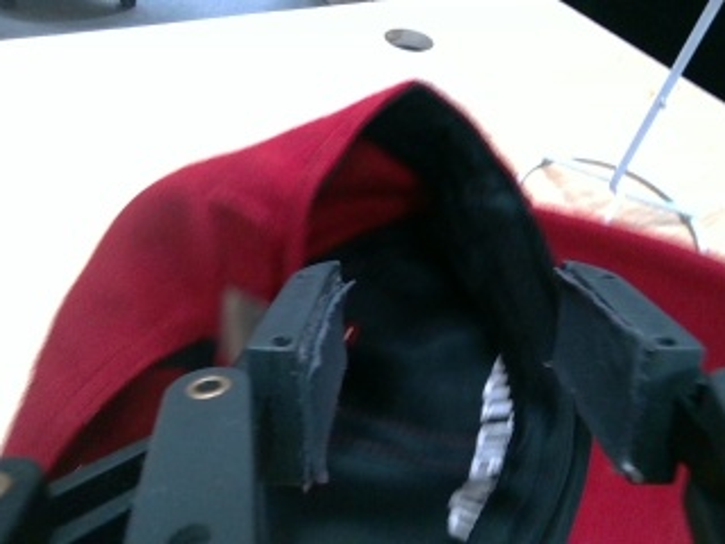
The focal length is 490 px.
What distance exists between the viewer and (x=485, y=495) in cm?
17.5

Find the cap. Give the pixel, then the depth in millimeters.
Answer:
(177, 252), 132 millimeters

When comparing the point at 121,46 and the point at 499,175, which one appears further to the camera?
the point at 121,46

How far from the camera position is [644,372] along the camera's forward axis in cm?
7.0

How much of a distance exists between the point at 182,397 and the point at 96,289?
0.094 metres

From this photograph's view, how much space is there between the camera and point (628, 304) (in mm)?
82

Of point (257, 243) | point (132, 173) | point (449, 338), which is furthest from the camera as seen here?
point (132, 173)

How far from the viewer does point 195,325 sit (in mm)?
130

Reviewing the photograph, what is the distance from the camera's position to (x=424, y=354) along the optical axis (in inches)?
7.30

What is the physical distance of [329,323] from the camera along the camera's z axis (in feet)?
0.291

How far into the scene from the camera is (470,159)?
13.8 centimetres

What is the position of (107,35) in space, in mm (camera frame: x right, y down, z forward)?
(-209, -196, 420)

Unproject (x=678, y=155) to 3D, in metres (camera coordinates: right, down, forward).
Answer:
(0.264, -0.097, 0.389)

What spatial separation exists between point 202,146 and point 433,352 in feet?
0.771

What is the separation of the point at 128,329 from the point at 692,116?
0.503 meters

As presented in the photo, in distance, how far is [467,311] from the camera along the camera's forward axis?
0.178 m

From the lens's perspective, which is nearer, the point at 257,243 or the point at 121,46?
the point at 257,243
